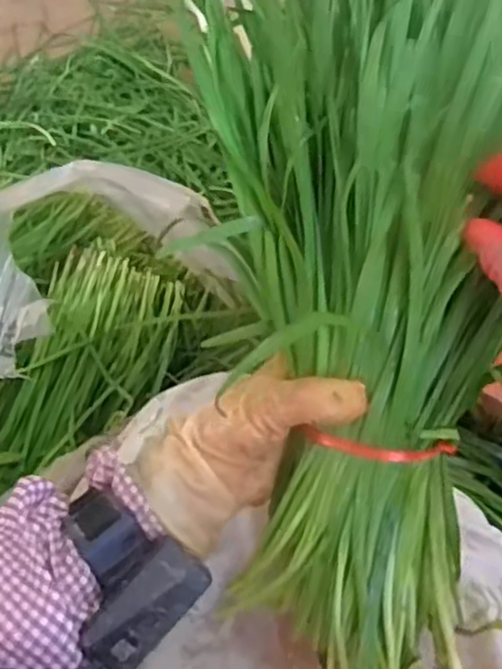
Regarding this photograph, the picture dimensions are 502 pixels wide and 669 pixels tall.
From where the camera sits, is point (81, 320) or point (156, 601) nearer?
point (156, 601)

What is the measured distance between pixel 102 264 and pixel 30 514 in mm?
484

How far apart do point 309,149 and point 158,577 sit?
248 mm

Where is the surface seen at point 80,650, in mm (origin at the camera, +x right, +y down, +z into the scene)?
(-91, 164, 392)

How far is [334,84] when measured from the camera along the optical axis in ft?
1.361

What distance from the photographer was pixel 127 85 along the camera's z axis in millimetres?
1280

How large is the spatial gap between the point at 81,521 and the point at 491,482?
0.542 metres

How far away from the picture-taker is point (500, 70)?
1.286 ft

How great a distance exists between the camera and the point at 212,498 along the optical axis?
1.429 ft

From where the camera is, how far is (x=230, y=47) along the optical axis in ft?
1.428

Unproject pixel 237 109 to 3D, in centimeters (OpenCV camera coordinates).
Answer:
(-0.9, -14.0, 43.7)

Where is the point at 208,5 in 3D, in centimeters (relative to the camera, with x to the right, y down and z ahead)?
(-2.7, -20.6, 43.1)

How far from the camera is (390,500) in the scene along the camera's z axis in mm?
400

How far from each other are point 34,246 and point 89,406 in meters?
0.211

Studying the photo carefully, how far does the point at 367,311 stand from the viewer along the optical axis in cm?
39.1

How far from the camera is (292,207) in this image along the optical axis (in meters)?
0.411

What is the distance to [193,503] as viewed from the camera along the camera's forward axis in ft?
1.407

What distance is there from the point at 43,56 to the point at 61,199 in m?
0.589

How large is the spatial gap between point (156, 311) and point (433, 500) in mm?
515

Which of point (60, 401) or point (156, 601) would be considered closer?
point (156, 601)
